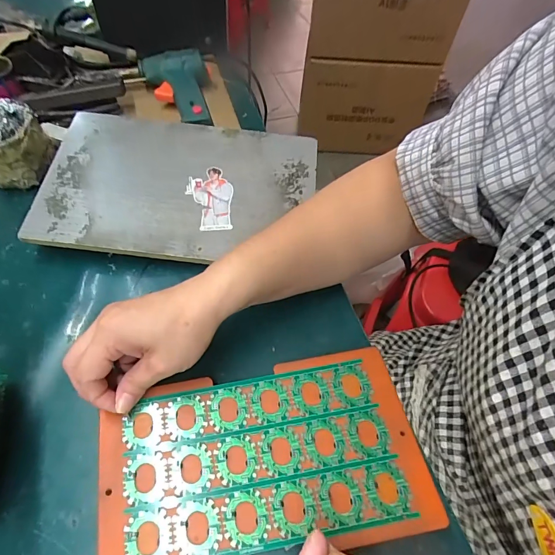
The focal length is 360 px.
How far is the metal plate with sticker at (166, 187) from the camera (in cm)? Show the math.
Endpoints: (50, 166), (312, 195)
Actual size ≈ 29.7 cm
Size in pixels = sqrt((312 - 50)^2 + (195 - 166)^2) = 264 px
Distance from the camera = focal length * actual size / size in pixels = 360 * 29.7 / 264 = 40.5 cm
